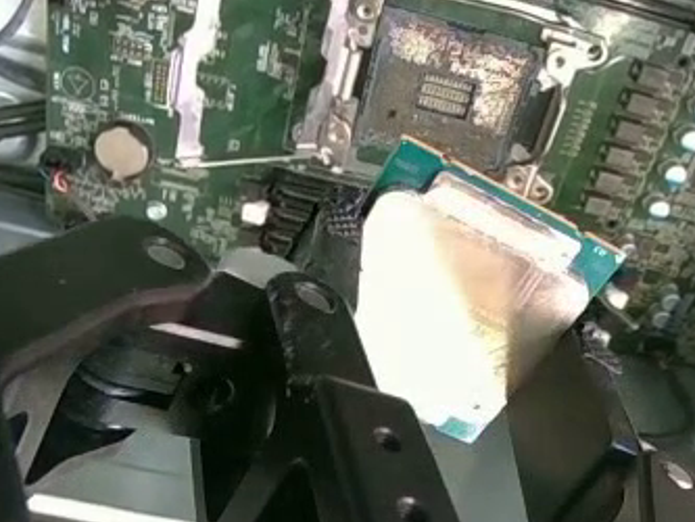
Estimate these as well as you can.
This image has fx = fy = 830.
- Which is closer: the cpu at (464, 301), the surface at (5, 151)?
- That's the cpu at (464, 301).
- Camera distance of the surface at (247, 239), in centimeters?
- Around 32.5 centimetres.
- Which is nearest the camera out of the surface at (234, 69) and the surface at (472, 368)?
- The surface at (472, 368) is closer.
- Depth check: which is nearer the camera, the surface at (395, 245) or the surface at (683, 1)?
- Should be the surface at (395, 245).
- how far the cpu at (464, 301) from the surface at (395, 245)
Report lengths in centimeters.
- That's roughly 1.6 centimetres.
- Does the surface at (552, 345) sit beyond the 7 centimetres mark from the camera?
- yep
